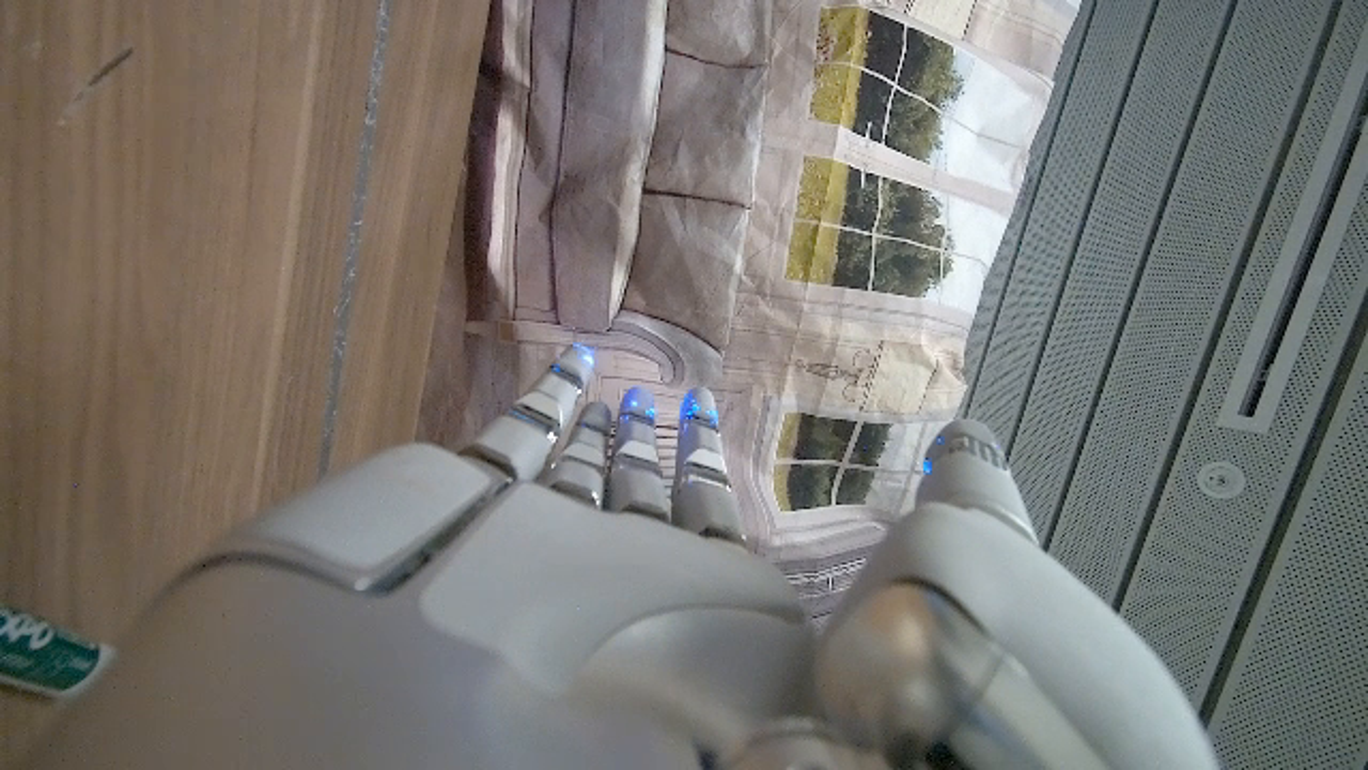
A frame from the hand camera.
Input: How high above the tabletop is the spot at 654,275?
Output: approx. 258mm
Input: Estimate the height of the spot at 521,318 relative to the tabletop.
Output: approx. 100mm
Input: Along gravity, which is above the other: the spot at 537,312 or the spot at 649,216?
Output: the spot at 649,216
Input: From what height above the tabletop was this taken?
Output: approx. 165mm
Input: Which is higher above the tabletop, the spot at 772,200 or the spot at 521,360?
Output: the spot at 772,200
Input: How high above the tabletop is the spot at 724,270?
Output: approx. 347mm
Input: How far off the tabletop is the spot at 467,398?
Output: approx. 53mm
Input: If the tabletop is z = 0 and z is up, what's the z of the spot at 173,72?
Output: approx. 0mm
